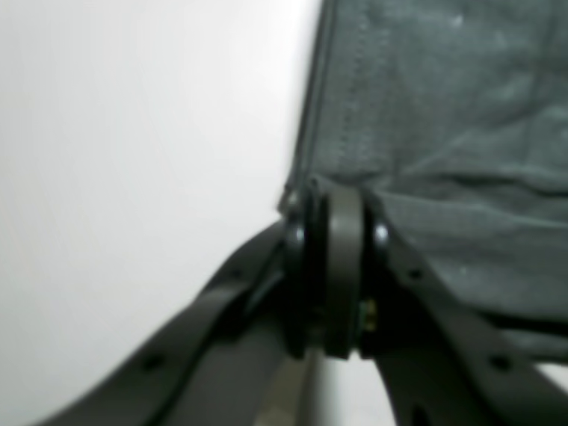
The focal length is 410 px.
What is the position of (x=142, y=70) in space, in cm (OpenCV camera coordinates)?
(-4.4, -4.4, 13.6)

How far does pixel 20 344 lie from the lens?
0.131m

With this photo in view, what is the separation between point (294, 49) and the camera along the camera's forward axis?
0.455 ft

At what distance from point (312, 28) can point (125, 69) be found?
0.062 meters

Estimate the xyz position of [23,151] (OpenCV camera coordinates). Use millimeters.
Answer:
(-78, -18, 134)

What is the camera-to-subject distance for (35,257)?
0.133m

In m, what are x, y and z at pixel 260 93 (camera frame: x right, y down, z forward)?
(-0.007, -0.039, 0.138)

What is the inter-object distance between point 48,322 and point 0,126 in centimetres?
6.1

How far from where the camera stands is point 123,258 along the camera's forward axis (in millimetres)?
133

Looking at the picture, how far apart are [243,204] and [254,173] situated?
0.035ft

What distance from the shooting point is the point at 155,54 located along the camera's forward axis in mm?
137

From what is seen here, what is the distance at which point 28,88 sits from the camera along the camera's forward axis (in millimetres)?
135

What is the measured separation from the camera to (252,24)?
5.46 inches

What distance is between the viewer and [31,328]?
0.131m

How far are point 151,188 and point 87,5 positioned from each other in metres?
0.060

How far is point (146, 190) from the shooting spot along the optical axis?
5.29 inches

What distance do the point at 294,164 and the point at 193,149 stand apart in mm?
33

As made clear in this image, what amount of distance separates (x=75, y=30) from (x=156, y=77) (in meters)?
0.027
